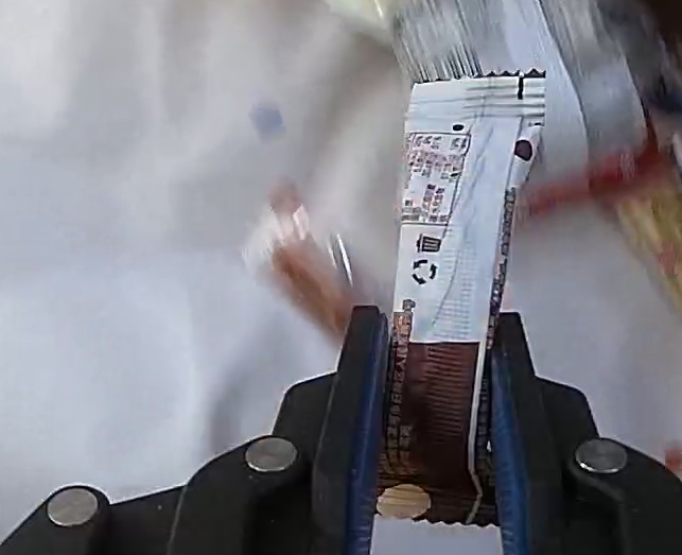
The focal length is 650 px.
**I'd like the distance from the camera to point 599,64. Round it.**
7 inches

**Can you tell how far point 62,380 is from the camera? Round it.**
8 inches

**Need the closer of point 427,472 and point 278,152 to the camera.**
point 427,472

**Give me the range from the camera to point 177,448. Round it.**
8 inches

**Say the depth of point 670,249. Round it.**
8 inches

